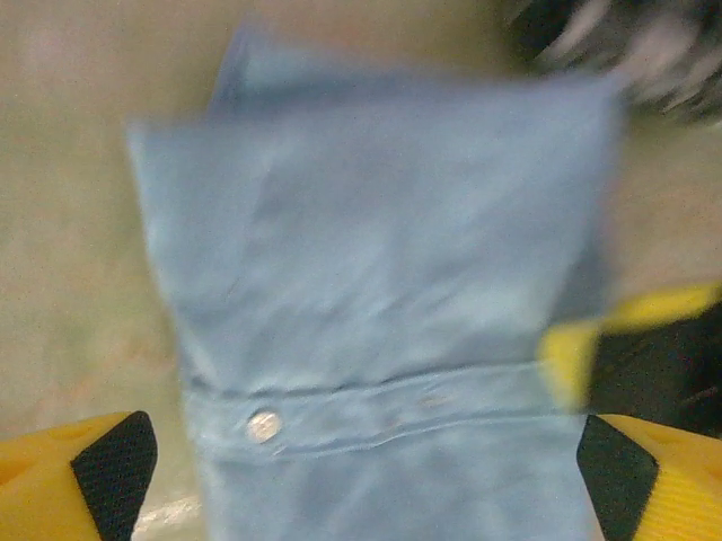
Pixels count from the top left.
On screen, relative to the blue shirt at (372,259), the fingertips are lower.
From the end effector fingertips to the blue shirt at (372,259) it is 10 centimetres.
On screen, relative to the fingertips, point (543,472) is lower.
